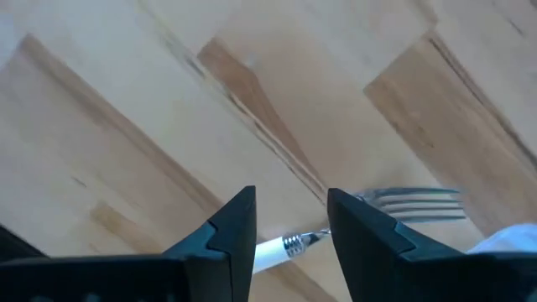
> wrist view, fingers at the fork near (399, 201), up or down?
Down
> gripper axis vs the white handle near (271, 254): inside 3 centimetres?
No
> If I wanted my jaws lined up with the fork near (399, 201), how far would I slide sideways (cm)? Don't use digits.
Five centimetres right
